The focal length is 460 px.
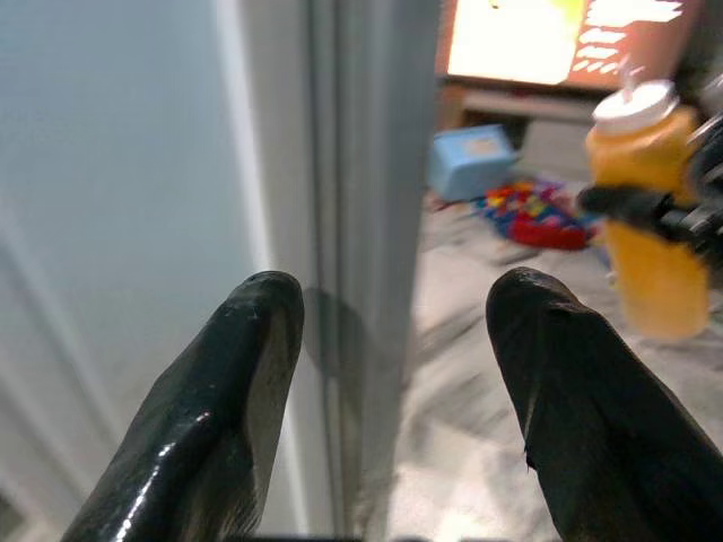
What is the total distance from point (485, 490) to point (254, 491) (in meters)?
0.931

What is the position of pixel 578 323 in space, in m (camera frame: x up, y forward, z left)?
(-0.008, 0.071, -0.034)

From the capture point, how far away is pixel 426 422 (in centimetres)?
95.7

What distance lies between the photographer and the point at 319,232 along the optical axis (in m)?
0.114

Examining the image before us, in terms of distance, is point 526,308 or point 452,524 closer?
point 526,308

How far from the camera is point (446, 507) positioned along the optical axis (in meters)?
0.855

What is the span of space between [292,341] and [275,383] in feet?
0.050

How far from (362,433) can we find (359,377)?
3.1cm

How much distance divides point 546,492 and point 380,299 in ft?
0.199

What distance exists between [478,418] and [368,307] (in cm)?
93.4

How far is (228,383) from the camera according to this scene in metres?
0.062

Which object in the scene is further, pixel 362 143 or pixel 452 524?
pixel 452 524

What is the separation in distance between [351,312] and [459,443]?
2.958 ft

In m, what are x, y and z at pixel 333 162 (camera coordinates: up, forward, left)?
(0.025, 0.102, 0.006)

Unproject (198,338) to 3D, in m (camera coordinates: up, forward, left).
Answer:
(-0.010, 0.072, 0.026)

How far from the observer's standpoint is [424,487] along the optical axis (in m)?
0.875

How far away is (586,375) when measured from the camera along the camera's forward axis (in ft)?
0.211

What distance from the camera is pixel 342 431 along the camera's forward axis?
0.149 meters

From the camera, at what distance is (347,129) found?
9.6cm

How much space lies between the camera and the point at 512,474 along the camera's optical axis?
2.949 feet
